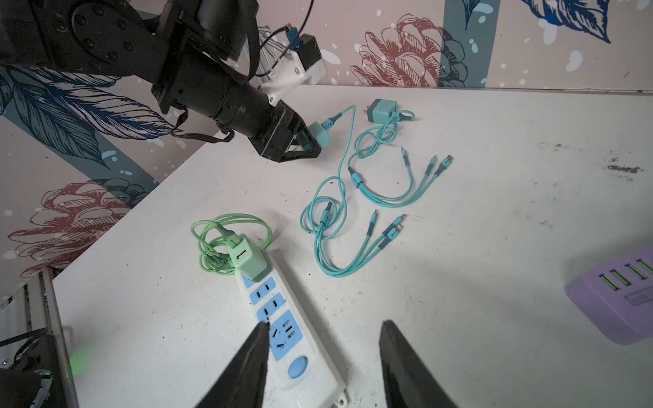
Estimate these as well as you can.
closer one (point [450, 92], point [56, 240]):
point [450, 92]
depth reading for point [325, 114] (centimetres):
53
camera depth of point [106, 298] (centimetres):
39
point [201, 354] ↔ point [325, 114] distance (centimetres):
47
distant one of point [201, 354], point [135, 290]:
point [135, 290]
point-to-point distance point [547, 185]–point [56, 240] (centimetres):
91
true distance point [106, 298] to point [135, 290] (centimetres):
6
